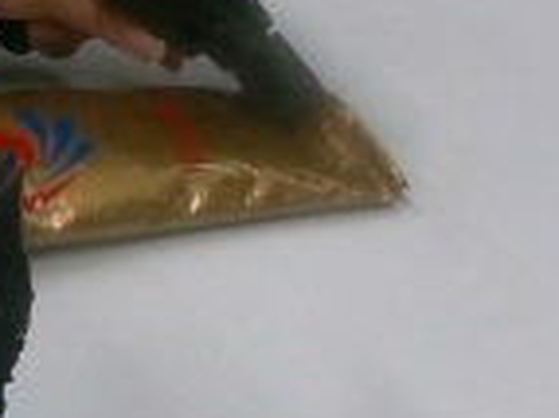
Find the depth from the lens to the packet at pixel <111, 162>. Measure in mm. 337 mm.
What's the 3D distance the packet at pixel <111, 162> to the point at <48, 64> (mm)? 125 mm.
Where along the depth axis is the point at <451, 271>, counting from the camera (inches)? 13.4 in.
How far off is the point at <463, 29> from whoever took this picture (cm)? 48.9 cm.
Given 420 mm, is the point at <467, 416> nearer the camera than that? Yes.
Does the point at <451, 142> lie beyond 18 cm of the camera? Yes.
